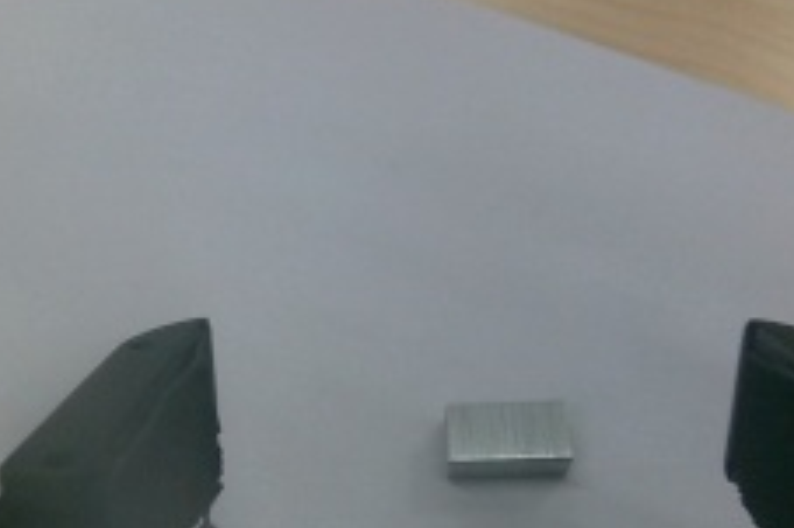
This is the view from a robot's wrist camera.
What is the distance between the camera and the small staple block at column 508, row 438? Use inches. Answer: 5.8 inches
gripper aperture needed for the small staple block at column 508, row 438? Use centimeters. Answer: 1.4 centimeters
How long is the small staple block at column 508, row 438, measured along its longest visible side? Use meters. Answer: 0.024 meters
